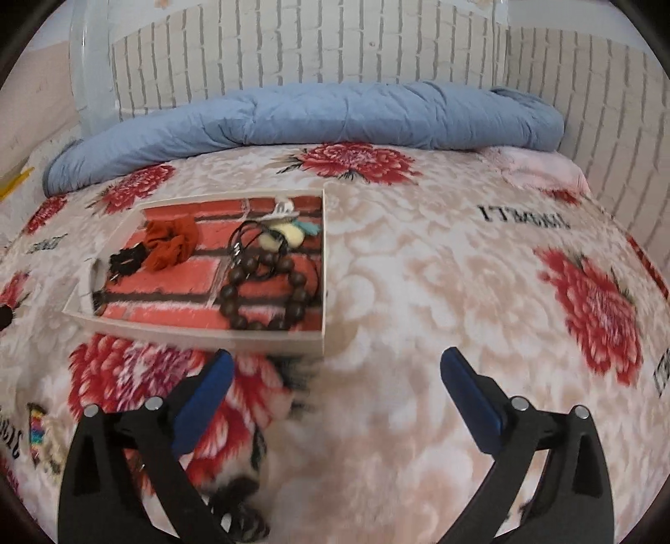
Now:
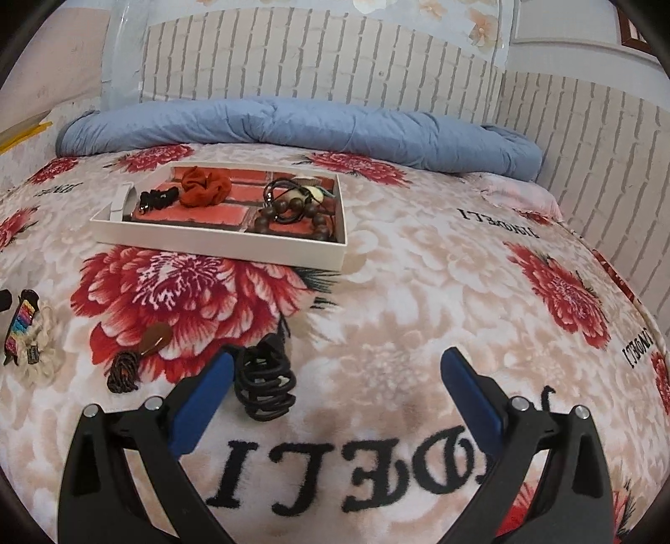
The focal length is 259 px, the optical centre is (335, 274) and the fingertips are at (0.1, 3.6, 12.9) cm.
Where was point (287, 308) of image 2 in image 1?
[262, 418]
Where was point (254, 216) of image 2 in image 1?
[224, 277]
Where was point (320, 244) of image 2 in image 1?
[290, 340]
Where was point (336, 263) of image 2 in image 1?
[316, 350]
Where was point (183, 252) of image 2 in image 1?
[153, 342]
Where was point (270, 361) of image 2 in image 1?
[235, 515]
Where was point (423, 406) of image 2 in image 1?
[403, 531]
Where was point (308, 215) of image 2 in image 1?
[283, 271]
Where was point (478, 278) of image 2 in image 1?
[501, 332]
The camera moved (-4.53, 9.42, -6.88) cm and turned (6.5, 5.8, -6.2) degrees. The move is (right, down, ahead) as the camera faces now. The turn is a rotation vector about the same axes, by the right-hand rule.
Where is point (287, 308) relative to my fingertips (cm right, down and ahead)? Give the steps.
In image 1: (262, 418)
Lens distortion: too large to triangulate
Estimated depth ≈ 22.2 cm
Right of the camera = (x - centre x) * depth / focal length = (287 - 335) * 22.2 / 259 = -4.1 cm
Down from the camera = (y - centre y) * depth / focal length = (308 - 274) * 22.2 / 259 = 2.9 cm
Offset = (right, down, depth) - fingertips = (-4.1, 2.9, 22.2) - (0.1, 3.6, 12.9) = (-4.2, -0.7, 9.3) cm
Between the fingers? no
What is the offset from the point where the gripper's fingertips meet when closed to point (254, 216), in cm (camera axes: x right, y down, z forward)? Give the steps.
In image 1: (224, 277)
Lens distortion: small
With the camera's turn undone = (224, 277) rotated by (-6.5, -5.8, 6.2) degrees = (189, 293)
Shift in y = 293 - 216 = 77 px
Pixels from centre = 293 - 274 = 19 px
Depth = (focal length * move down - pixels from centre * move ahead) / shift = (259 * 9.42 - 19 * (-6.88)) / 77 = (2439.78 - (-130.72)) / 77 = 2570.5 / 77 = 33.4 cm
Right of the camera ≈ -11.0 cm
Down from the camera ≈ -7.9 cm
Offset = (right, down, depth) - fingertips = (-11.0, -7.9, 33.4) - (0.1, 3.6, 12.9) = (-11.1, -11.5, 20.5) cm
Between the fingers? no
